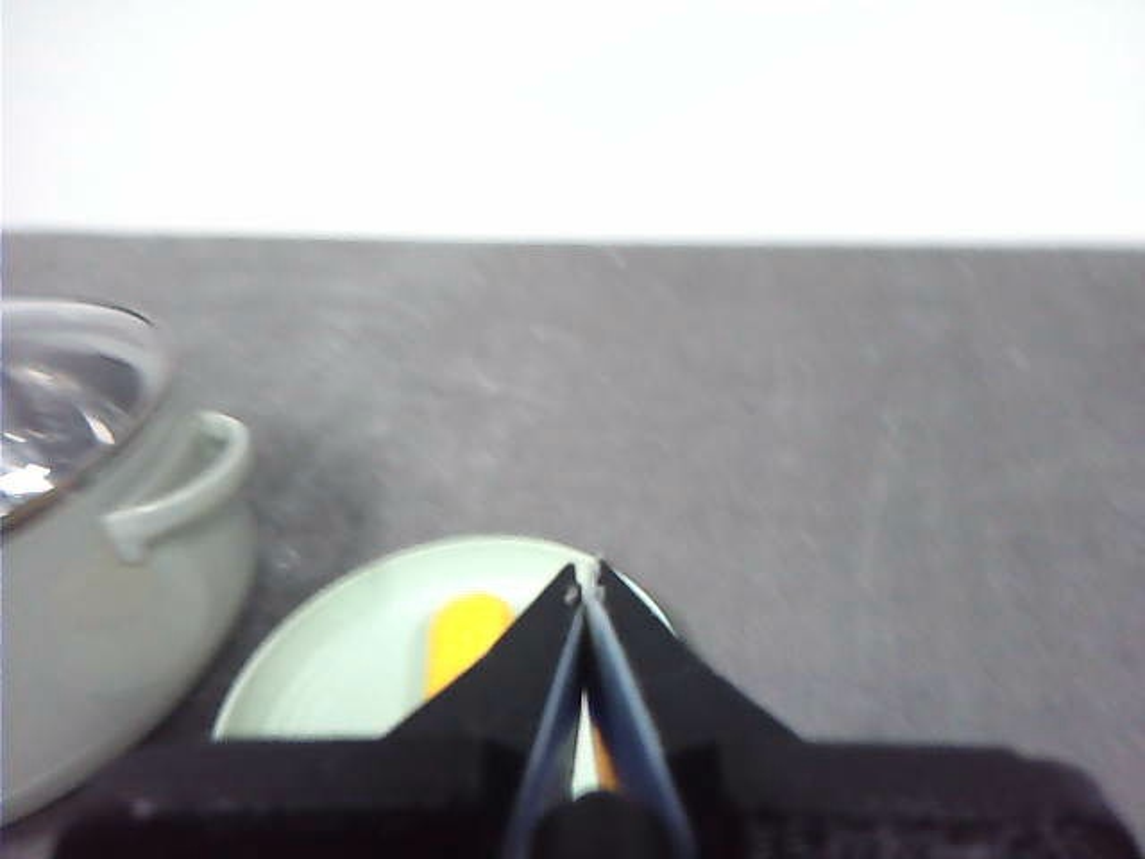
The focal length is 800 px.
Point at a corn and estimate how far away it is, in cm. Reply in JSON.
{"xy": [471, 636], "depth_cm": 35.2}
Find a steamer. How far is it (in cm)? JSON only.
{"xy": [92, 591], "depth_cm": 30.8}
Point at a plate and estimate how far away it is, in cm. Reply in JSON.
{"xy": [324, 661], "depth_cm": 38.7}
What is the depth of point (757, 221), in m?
0.776
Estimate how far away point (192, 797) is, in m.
0.052
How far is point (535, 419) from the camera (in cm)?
56.3
